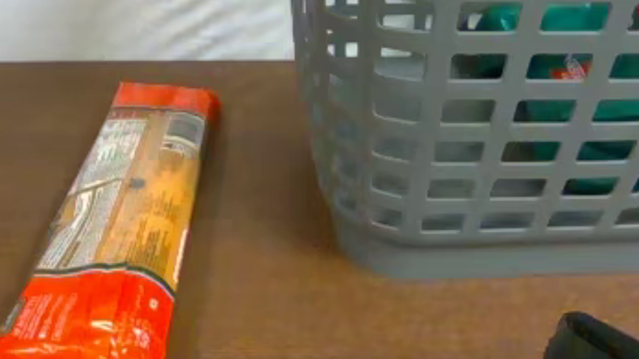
lateral delta fingertips to the orange packet
Left by 3.0 inches.
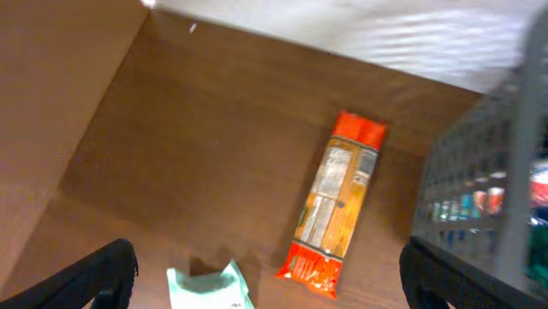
lateral delta fingertips to the teal packet at [217, 290]
Left by 3.2 inches.
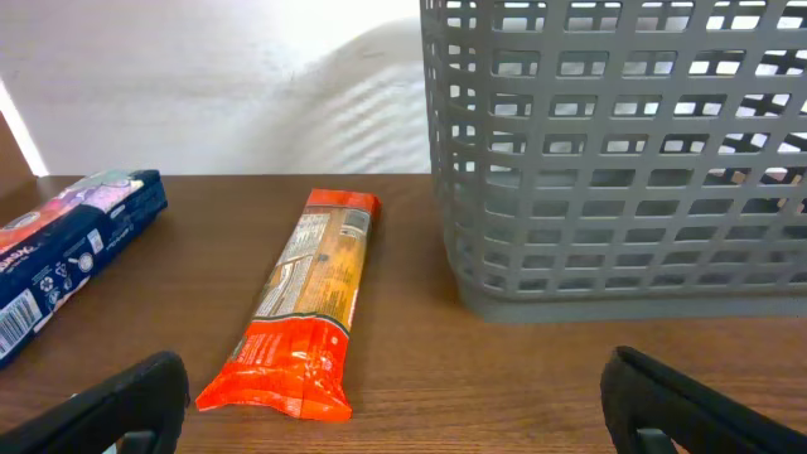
lateral delta fingertips to the orange packet
Left by 3.1 inches.
